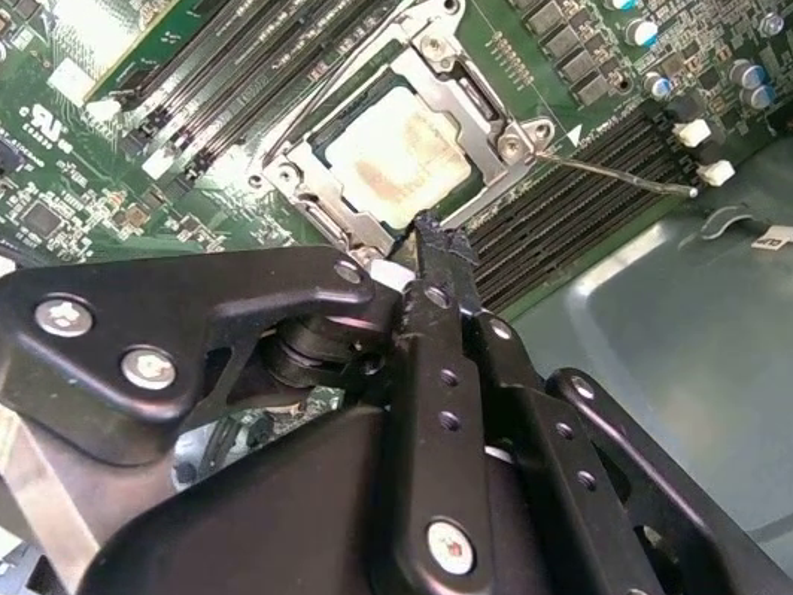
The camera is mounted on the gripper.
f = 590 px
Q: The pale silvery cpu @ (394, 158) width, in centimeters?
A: 4.7 centimeters
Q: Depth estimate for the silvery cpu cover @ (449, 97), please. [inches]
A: 8.0 inches
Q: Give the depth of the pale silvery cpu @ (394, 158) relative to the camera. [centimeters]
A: 21.4 centimeters
